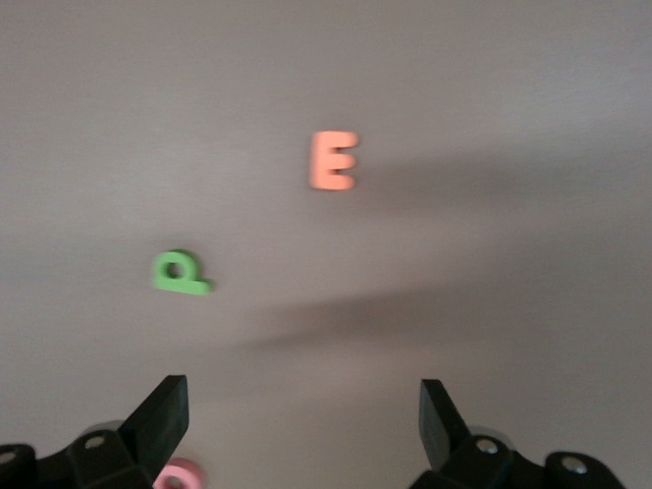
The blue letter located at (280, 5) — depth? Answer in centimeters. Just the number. not found
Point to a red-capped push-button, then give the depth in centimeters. no red-capped push-button visible
